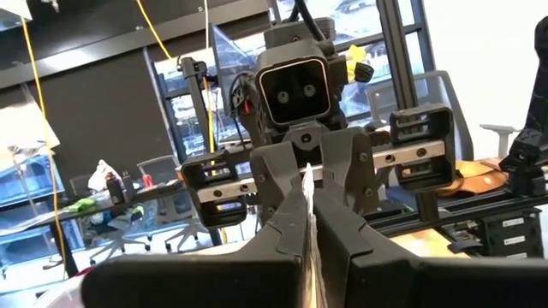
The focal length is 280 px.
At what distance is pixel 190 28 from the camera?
344.4 cm

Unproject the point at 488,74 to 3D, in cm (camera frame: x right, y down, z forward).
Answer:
(232.3, -91.9, 300.2)

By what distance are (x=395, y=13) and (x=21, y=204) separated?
183.78 inches

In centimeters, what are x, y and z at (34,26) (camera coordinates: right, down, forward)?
(-299.5, -163.3, 339.9)

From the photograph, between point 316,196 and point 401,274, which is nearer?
point 401,274

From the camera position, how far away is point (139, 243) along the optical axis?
3.467 m

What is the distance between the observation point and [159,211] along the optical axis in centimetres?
327.2

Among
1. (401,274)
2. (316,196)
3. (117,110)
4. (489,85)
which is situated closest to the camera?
(401,274)

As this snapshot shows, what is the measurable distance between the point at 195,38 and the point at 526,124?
11.582 feet

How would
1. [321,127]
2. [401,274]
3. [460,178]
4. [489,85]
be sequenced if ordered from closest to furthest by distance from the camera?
[401,274], [321,127], [460,178], [489,85]

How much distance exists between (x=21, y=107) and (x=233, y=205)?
178.48 inches

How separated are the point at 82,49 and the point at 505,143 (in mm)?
4305

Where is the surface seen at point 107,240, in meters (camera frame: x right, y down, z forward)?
(-2.179, 1.071, 3.539)

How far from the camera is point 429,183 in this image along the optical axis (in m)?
0.180

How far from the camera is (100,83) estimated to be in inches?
134.92

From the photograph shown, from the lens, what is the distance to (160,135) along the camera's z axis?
11.488 ft

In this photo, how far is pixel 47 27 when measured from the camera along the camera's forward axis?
339.6 centimetres

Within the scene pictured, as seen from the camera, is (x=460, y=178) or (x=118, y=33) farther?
(x=118, y=33)

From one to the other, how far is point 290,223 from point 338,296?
0.072ft

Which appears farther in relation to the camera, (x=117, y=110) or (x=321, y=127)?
(x=117, y=110)

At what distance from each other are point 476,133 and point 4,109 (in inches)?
195.88

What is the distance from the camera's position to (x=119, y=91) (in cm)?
344.0

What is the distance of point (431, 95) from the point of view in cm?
179.3
